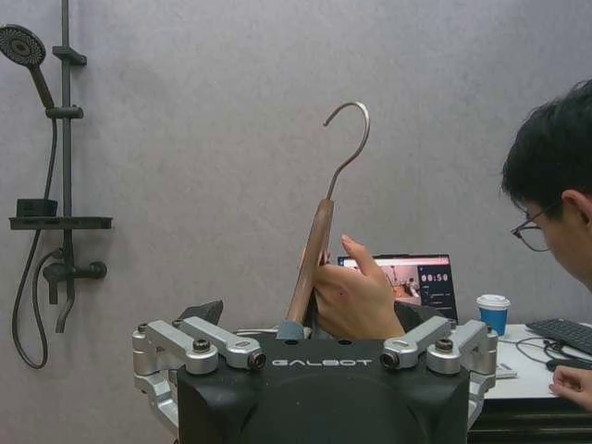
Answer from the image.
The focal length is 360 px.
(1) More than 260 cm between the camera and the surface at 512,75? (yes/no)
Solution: No
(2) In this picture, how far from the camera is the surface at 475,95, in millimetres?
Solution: 1241 mm
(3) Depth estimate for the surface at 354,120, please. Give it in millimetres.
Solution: 1239 mm
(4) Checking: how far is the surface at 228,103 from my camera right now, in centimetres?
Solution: 123.6 cm
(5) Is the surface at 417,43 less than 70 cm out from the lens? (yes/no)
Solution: No
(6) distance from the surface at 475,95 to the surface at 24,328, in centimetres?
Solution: 174.6 cm
